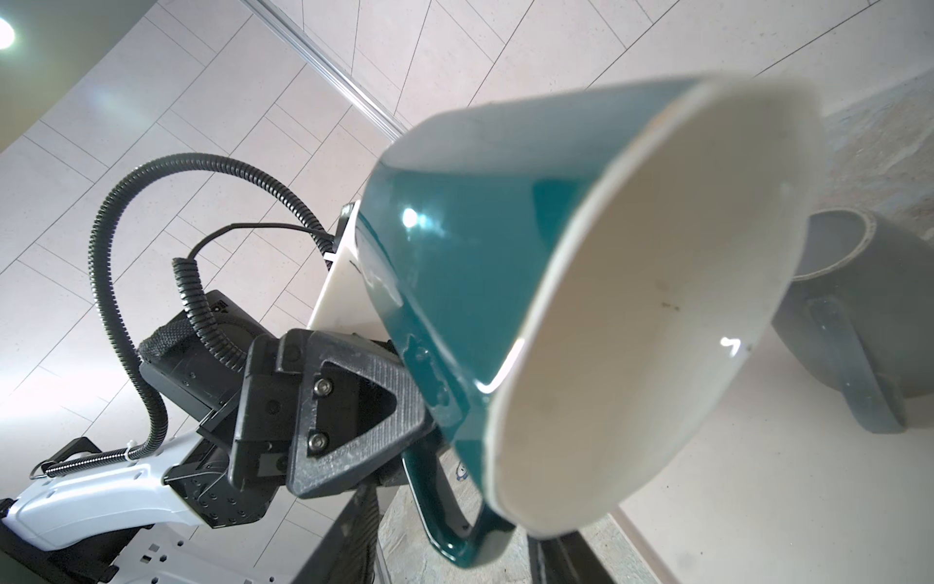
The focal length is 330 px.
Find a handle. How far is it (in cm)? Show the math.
Location: (462, 536)
Edges: (406, 450), (492, 559)
Size in pixels = sqrt((492 - 406)^2 + (559 - 450)^2) = 139 px
True size: about 4.1 cm
Distance = focal length * true size / size in pixels = 330 * 4.1 / 139 = 9.7 cm
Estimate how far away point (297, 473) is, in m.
0.14
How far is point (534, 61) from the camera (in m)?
0.51
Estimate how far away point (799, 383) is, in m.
0.25
